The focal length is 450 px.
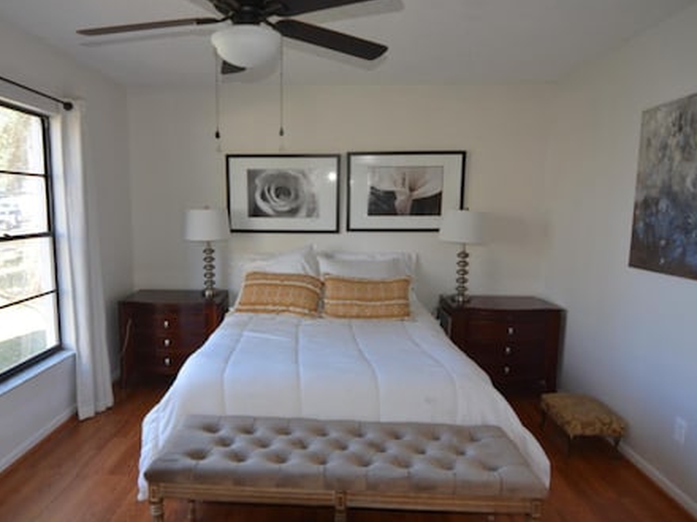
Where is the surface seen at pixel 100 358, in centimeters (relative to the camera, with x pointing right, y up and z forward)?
(-174, -68, 296)

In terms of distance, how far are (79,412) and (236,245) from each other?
5.67 feet

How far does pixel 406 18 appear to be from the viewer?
7.98 ft

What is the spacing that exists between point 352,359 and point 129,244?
2.48m

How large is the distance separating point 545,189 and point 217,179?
273cm

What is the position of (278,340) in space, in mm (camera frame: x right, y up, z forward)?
(-417, -462, 2539)

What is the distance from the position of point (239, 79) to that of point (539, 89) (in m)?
2.39

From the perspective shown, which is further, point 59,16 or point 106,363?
point 106,363

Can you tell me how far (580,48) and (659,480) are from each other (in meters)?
2.54

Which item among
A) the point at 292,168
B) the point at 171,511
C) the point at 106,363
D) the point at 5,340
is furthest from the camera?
the point at 292,168

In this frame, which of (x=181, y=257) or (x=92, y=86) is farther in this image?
(x=181, y=257)

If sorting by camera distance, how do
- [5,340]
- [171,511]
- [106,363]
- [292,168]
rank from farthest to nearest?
[292,168] > [106,363] > [5,340] > [171,511]

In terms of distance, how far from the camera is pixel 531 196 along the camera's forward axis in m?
3.92

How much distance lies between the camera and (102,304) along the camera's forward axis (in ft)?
9.86

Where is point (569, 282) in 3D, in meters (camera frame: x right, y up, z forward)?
(1.62, -0.16, 3.54)

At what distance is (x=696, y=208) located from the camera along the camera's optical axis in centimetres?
233

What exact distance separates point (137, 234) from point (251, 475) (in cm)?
286

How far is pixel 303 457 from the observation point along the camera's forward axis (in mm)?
1671

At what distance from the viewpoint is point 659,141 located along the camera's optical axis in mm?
2577

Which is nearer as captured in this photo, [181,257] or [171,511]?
[171,511]

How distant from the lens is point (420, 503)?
1.60 m

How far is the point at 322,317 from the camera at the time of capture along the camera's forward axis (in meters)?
3.14

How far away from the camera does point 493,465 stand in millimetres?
1712
